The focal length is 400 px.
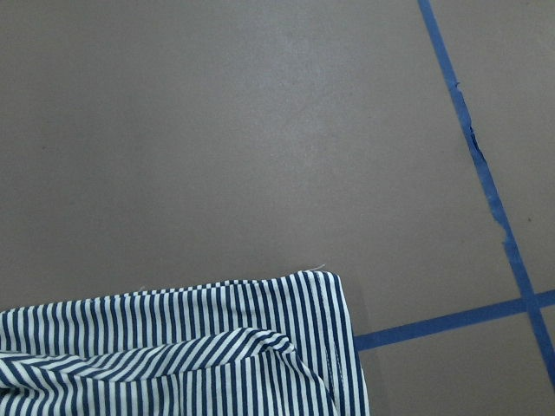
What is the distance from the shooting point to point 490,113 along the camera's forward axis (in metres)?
0.322

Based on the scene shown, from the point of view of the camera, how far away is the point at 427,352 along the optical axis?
0.271 metres

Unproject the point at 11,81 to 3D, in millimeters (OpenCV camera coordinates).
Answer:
(-210, -99, 314)

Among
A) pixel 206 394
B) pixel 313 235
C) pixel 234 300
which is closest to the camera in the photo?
pixel 206 394

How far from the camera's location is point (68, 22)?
33.1 centimetres

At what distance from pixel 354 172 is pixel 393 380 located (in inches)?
5.82

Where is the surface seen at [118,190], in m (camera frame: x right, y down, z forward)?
(-0.117, -0.012, 0.294)

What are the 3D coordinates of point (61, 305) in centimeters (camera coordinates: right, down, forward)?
(-14.4, 6.6, 26.6)

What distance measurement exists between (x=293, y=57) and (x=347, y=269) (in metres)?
0.177

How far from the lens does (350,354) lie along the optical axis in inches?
10.18

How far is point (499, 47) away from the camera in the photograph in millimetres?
339

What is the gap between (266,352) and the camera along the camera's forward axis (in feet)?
0.838

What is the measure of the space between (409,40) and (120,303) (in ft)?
1.004

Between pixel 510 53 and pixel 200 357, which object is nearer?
pixel 200 357

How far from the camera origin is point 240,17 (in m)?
0.338

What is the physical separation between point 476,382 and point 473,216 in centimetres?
11.6

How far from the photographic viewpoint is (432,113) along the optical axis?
1.051 ft

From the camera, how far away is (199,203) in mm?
294

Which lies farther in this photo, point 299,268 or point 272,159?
point 272,159

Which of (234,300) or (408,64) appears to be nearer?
(234,300)

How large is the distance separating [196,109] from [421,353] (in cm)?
24.2

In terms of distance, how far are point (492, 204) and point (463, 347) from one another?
108mm

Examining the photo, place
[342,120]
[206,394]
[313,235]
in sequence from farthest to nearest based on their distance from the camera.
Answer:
[342,120] → [313,235] → [206,394]
